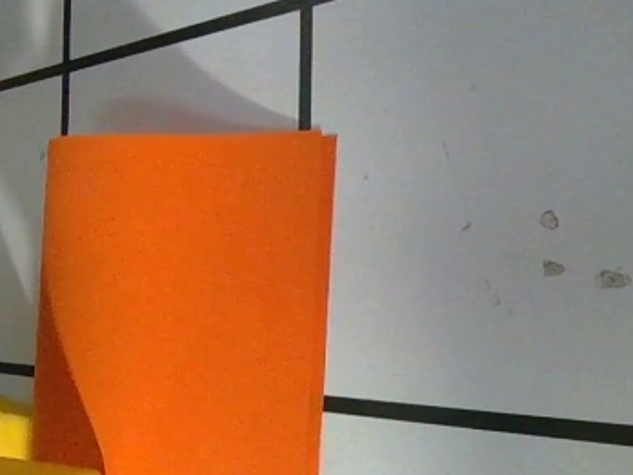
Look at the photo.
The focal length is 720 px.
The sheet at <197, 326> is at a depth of 192 mm.
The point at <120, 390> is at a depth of 199 mm.
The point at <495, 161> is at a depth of 150 mm.
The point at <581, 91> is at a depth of 140 mm.
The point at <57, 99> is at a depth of 246 mm.
